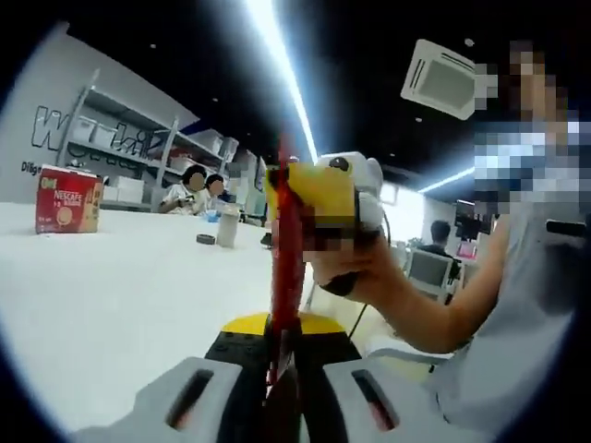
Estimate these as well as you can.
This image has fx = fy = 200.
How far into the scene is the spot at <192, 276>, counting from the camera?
0.38 meters
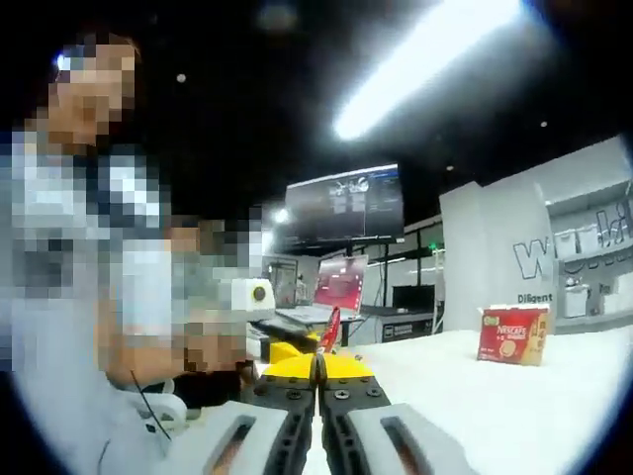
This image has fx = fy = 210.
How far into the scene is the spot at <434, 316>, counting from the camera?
2.42 meters
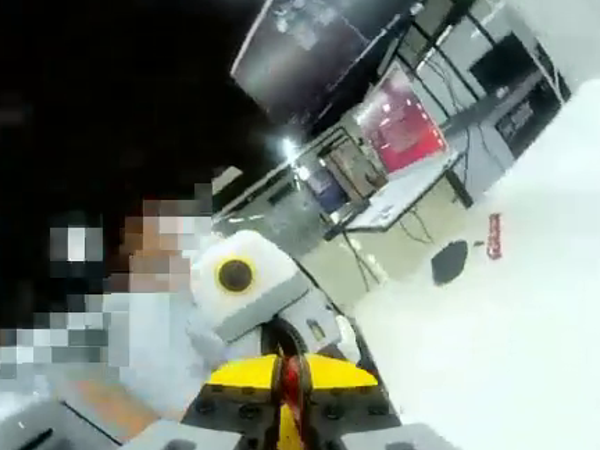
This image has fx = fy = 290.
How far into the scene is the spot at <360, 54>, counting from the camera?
0.61 meters
